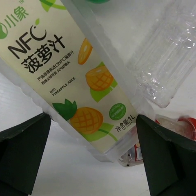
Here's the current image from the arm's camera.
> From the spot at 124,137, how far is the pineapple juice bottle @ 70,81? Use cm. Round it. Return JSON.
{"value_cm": 7}
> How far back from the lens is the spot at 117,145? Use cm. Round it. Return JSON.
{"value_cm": 15}
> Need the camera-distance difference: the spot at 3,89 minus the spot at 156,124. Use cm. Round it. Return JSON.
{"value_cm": 7}
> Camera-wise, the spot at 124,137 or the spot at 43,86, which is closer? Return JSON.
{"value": "spot at 43,86"}
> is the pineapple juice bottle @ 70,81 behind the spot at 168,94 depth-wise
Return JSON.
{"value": false}
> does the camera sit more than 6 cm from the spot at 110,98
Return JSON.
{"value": true}
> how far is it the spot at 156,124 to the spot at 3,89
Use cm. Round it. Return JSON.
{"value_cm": 17}
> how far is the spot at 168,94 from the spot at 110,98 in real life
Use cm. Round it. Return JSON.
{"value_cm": 16}
